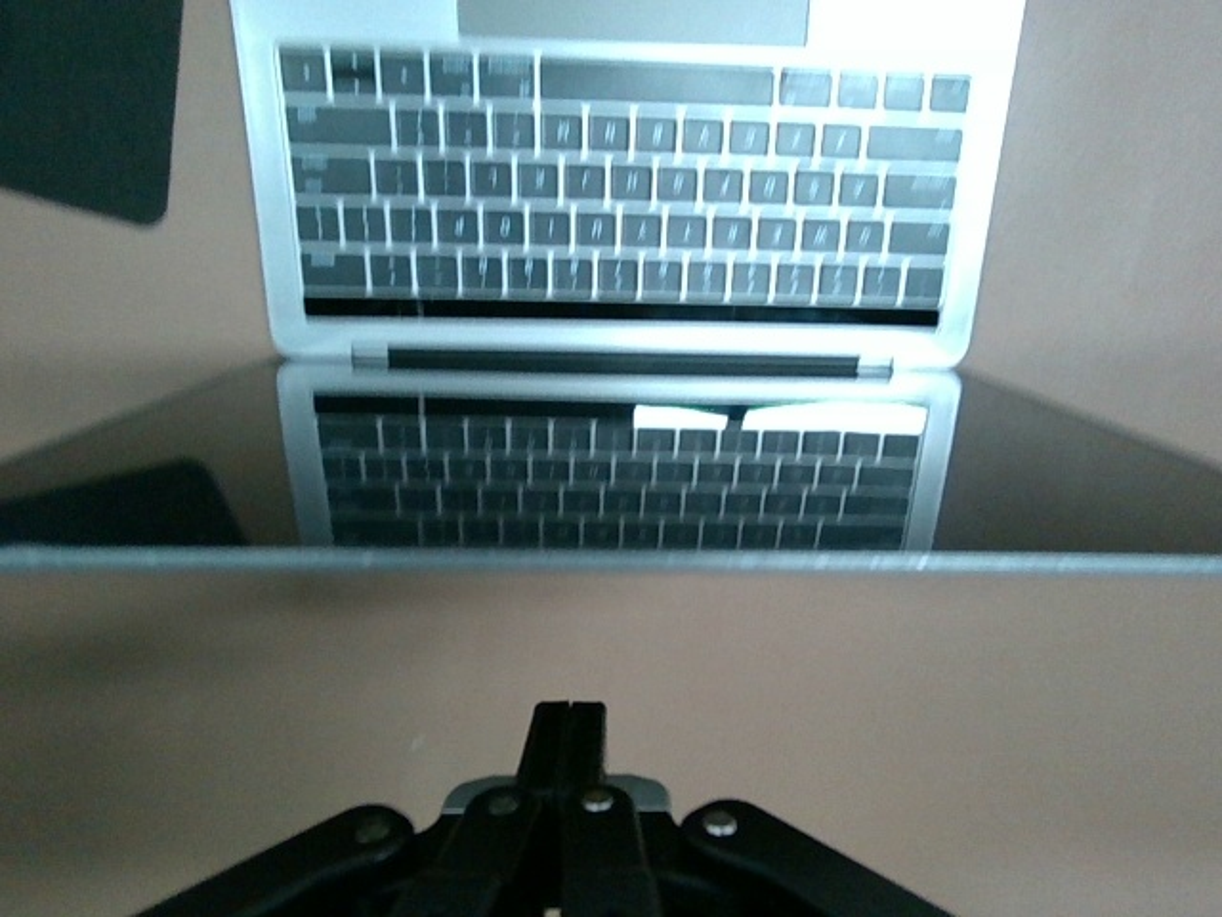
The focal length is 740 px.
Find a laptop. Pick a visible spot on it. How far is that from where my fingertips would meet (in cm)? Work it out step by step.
Where the fingertips would meet: pixel (570, 746), depth ≈ 16.4 cm
Laptop: pixel (621, 272), depth ≈ 31.3 cm
Ahead = object depth − fingertip depth = 31.3 − 16.4 = 14.9 cm
Right of the fingertips ≈ 1.2 cm
Down from the fingertips ≈ -14.4 cm
Total distance = √(ahead² + right² + down²) = √(14.9² + 1.2² + (-14.4)²) = 20.8 cm
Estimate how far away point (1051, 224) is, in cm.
31.8
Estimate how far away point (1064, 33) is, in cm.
29.5
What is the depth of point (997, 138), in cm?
30.2
